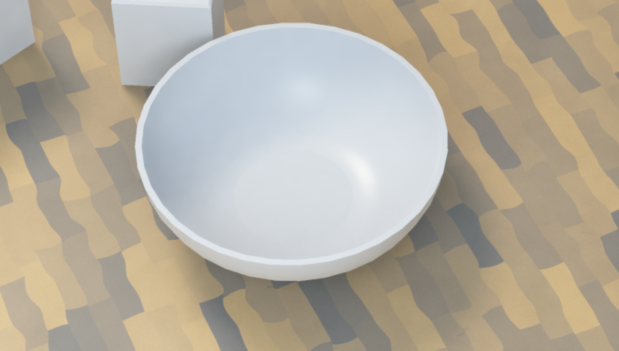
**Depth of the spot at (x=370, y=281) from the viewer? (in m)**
Approximately 0.965 m

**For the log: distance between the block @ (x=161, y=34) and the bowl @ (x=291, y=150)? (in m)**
Approximately 0.085 m

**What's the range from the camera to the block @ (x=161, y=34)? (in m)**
Approximately 1.009 m

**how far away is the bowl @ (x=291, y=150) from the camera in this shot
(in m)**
Approximately 1.009 m

